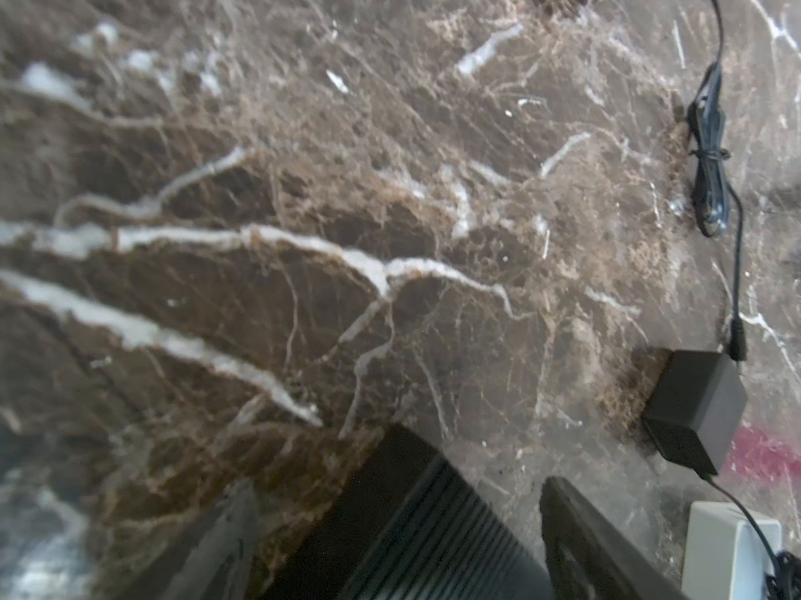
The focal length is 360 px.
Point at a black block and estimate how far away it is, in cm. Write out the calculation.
Location: (697, 399)
Endpoints: (673, 462), (717, 353)
Size in pixels = sqrt((717 - 673)^2 + (462 - 353)^2) = 118 px
True size: about 5.8 cm
Depth = focal length * true size / size in pixels = 360 * 5.8 / 118 = 17.7 cm
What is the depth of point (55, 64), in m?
0.080
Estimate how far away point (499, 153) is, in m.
0.143
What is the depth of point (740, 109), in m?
0.252
